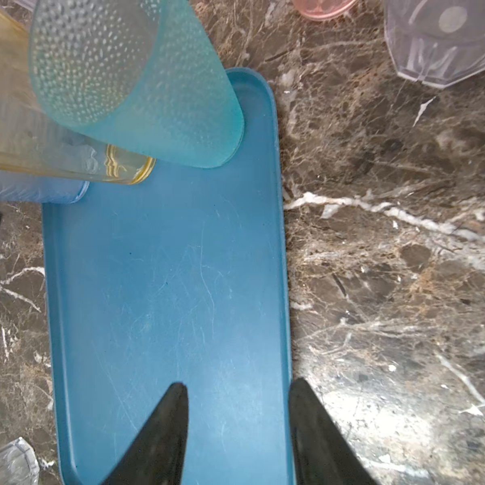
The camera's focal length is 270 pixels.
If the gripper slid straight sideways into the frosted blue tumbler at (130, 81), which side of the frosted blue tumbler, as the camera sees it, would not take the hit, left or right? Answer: left
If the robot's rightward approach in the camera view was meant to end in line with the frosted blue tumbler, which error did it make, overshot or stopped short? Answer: overshot
